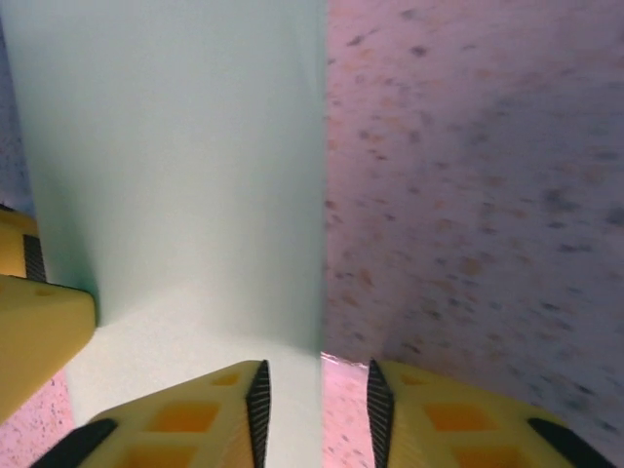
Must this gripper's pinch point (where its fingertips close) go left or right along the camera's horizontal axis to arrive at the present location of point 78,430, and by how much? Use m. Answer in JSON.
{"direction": "left", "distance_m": 0.039}

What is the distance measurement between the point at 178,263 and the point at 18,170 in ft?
0.298

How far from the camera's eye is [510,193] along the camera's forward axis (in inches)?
2.92

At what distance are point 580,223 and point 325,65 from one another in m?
0.061

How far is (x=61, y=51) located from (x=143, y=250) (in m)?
0.071

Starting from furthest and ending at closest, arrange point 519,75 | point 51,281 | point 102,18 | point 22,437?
1. point 22,437
2. point 51,281
3. point 102,18
4. point 519,75

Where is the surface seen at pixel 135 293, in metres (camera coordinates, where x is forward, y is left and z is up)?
(0.131, 0.062, -0.019)

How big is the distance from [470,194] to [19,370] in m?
0.113

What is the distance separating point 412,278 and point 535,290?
0.025m

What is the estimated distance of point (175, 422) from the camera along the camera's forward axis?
0.231 feet

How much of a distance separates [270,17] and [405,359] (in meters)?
0.088

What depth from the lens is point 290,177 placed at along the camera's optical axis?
9.6 centimetres

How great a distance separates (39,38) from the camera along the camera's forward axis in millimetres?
129

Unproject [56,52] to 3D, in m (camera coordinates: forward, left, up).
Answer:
(0.126, 0.086, 0.062)

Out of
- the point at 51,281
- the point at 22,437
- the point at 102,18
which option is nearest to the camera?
the point at 102,18

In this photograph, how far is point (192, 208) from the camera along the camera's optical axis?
113 mm

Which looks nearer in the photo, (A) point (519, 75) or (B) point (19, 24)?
(A) point (519, 75)

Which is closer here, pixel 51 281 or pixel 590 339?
pixel 590 339

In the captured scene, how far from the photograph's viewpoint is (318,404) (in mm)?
107

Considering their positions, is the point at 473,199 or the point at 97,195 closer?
the point at 473,199

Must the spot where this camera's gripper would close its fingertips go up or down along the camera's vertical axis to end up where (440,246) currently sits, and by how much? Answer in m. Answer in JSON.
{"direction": "up", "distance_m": 0.033}

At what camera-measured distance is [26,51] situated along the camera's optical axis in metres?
0.133

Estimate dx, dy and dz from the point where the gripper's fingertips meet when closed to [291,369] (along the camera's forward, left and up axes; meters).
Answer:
(0.016, 0.008, -0.003)

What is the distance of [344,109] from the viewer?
86 mm

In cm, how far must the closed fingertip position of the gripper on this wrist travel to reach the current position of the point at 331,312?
1.7

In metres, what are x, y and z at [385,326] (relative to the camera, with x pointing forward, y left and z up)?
(0.092, -0.017, -0.021)

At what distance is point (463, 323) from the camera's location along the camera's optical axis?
84 mm
